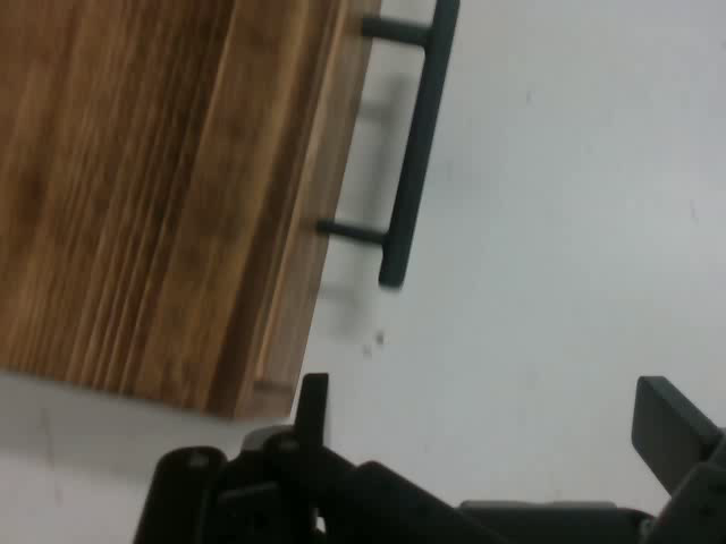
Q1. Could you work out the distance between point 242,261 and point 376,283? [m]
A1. 0.147 m

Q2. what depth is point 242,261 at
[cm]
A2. 32.3 cm

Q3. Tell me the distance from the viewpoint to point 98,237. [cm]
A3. 33.1 cm

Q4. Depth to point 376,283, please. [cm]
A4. 45.4 cm

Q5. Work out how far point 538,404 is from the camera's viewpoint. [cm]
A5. 43.3 cm

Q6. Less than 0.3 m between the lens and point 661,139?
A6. nope

